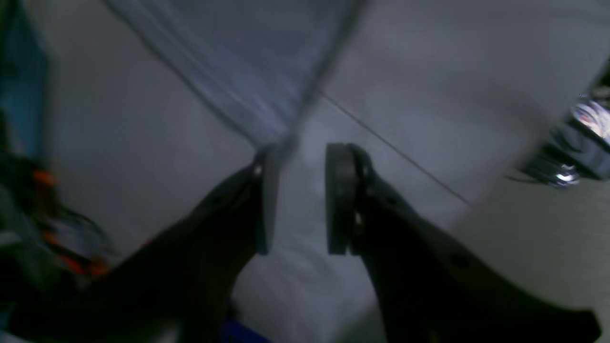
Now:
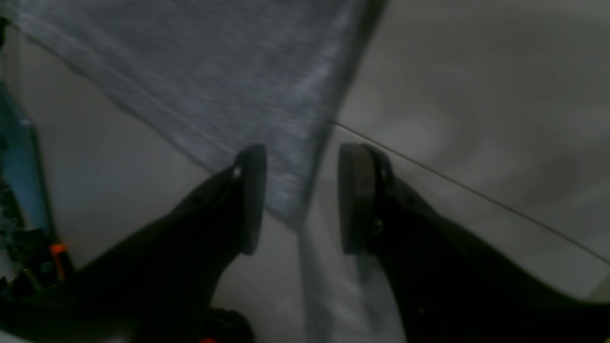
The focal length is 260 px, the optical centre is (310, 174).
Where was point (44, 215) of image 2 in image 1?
[36, 145]
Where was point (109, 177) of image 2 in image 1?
[121, 112]
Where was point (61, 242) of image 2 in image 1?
[48, 173]
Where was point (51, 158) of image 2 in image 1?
[63, 90]
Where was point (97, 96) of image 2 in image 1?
[131, 41]
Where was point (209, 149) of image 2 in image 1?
[222, 95]
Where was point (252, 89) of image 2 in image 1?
[266, 55]
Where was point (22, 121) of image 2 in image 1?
[41, 52]
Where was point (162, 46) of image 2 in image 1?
[202, 11]
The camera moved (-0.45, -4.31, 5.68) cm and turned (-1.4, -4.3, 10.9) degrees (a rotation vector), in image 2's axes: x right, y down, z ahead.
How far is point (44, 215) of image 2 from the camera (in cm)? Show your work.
In image 1: (36, 145)
Lens distortion: too large to triangulate
Estimated depth ≈ 42.7 cm
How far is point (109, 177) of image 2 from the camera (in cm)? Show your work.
In image 1: (121, 112)
Lens distortion: small
Without the rotation = (121, 112) rotated by (1.4, 4.3, -10.9) degrees = (140, 142)
Shift in y = 142 - 177 = -35 px
Pixels from centre = 142 - 174 = -32 px
Depth = (focal length * move down - pixels from centre * move ahead) / shift = (260 * (-4.31) - (-32) * 5.68) / (-35) = (-1120.6 - (-181.76)) / (-35) = -938.84 / (-35) = 26.8 cm
